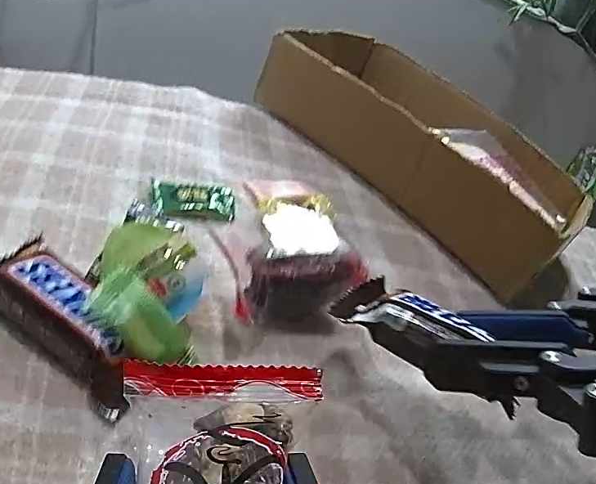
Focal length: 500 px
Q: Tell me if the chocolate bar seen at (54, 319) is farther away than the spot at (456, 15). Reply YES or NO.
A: NO
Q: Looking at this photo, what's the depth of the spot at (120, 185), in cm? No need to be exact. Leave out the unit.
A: 25
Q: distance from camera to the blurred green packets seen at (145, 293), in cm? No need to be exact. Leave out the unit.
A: 17
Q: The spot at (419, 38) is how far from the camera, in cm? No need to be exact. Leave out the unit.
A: 78
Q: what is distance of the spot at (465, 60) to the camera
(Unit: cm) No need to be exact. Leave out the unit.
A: 82
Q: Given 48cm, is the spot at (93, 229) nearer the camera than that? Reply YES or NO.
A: YES
